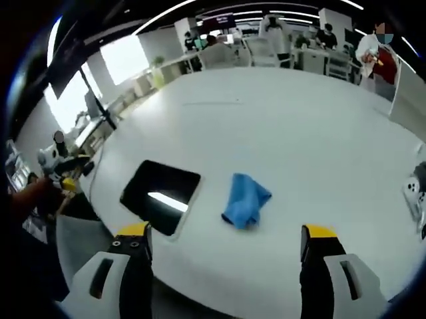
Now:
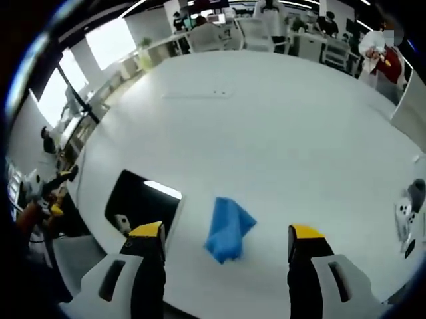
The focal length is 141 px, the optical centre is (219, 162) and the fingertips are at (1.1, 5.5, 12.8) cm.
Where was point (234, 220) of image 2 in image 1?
[251, 192]
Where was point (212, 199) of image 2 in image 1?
[230, 177]
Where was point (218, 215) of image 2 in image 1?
[236, 188]
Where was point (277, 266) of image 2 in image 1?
[291, 235]
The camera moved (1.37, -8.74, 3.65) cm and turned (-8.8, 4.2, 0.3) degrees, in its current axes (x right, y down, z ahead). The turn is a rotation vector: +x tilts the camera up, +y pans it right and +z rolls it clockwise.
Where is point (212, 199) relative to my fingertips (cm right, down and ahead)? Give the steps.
Same point in image 1: (230, 177)
Lens distortion: small
Corrected for the turn = (230, 177) rotated by (8.8, -4.2, -0.3) degrees = (220, 155)
Disparity in y = 155 - 199 = -44 px
Pixels from centre = 155 - 162 = -7 px
Depth = (focal length * move down - pixels from centre * move ahead) / disparity = (141 * (-8.74) - (-7) * 3.65) / (-44) = (-1232.34 - (-25.55)) / (-44) = -1206.79 / (-44) = 27.4 cm
Right of the camera: about -1.4 cm
Down from the camera: about 7.4 cm
From the fingertips = (right, down, depth) - fingertips = (-1.4, 7.4, 27.4) - (1.1, 5.5, 12.8) = (-2.5, 1.9, 14.6) cm
Between the fingers? no
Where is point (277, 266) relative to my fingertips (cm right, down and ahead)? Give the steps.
Same point in image 1: (291, 235)
Lens distortion: too large to triangulate
Depth: about 18.8 cm
Right of the camera: about 10.5 cm
Down from the camera: about 19.1 cm
From the fingertips = (right, down, depth) - fingertips = (10.5, 19.1, 18.8) - (1.1, 5.5, 12.8) = (9.4, 13.6, 6.0) cm
Between the fingers? no
